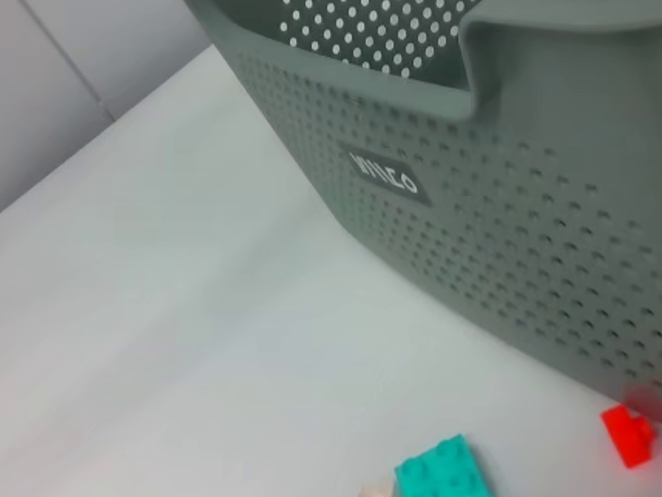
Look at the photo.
Operator: Taking 40 cm as the threshold, is point (x=53, y=377) beyond it from the camera?
Robot: yep
Operator: Estimate the distance that separates point (x=84, y=39) and point (x=533, y=321).
Robot: The real-world distance between point (x=84, y=39) and point (x=533, y=321) is approximately 61.9 cm.
Operator: Tell me how far it is between point (x=360, y=286) and point (x=77, y=301).
Robot: Measured in 3D, the distance from point (x=360, y=286) to point (x=77, y=301) is 23.3 cm.
Operator: If you measured from the camera, would point (x=84, y=39) or point (x=77, y=301) be closer?
Robot: Point (x=84, y=39) and point (x=77, y=301) differ in depth, and the closer of them is point (x=77, y=301).
Operator: Could you estimate how far point (x=530, y=50) is from the camera?
Robot: In camera coordinates, point (x=530, y=50) has a depth of 21.5 cm.
